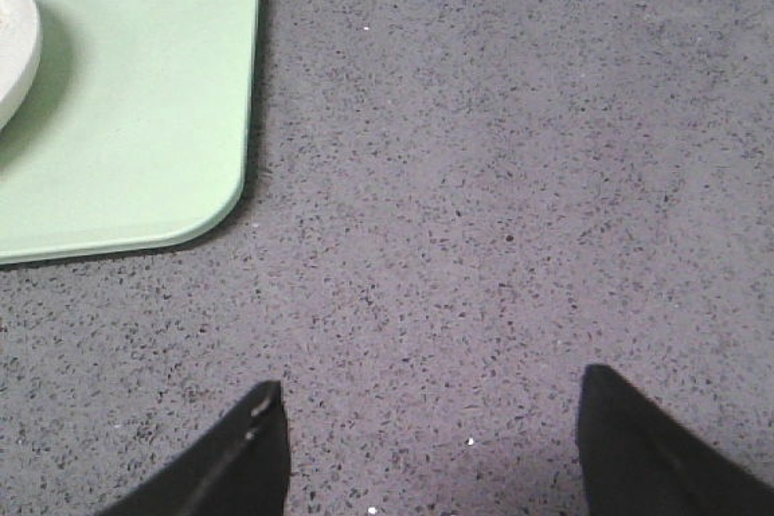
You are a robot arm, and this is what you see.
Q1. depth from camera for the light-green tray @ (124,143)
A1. 34.1 centimeters

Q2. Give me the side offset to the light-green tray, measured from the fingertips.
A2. Left by 15.9 centimeters

